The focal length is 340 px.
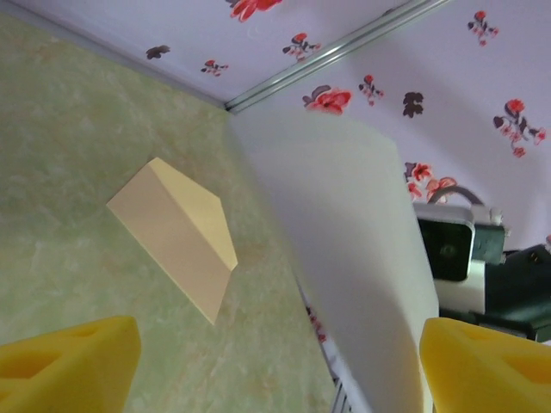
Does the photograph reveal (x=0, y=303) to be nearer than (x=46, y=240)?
Yes

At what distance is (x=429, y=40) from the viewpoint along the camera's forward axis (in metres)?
0.726

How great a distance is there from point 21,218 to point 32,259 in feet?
0.124

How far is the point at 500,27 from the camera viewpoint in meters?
0.683

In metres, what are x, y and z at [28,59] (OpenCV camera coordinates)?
(-0.266, -0.158, 0.361)

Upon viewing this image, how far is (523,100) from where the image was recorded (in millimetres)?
680

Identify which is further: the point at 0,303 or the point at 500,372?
the point at 0,303

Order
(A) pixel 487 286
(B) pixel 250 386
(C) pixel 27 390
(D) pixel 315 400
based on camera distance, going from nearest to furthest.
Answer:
(C) pixel 27 390 → (A) pixel 487 286 → (B) pixel 250 386 → (D) pixel 315 400

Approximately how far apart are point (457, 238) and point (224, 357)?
1.245ft

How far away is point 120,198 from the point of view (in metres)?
0.406

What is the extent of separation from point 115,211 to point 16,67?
0.573 feet

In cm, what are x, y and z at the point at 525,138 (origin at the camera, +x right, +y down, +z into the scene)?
(50.9, -13.9, 68.2)

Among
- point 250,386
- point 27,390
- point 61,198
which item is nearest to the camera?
point 27,390

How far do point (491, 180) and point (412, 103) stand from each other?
0.762 ft

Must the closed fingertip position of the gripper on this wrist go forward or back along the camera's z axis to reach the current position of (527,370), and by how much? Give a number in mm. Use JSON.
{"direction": "back", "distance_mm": 23}

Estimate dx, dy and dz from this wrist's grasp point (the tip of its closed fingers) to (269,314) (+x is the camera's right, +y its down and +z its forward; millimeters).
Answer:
(-12, 174, 540)

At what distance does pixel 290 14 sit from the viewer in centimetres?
61.2

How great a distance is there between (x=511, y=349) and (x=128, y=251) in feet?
1.265

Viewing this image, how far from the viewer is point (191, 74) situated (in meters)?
0.675

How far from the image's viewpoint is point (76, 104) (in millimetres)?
397

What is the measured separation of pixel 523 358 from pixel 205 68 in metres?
0.704

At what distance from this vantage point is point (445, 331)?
82mm

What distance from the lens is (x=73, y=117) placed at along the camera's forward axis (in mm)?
386

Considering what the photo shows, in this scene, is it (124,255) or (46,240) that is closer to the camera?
(46,240)

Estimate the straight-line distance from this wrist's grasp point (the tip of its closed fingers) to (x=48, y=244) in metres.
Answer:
0.297

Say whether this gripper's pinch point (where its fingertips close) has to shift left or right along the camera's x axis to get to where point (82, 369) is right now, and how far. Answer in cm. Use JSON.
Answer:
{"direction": "left", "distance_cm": 4.1}

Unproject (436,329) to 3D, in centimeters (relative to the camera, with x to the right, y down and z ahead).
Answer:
(4.2, 3.2, 8.7)
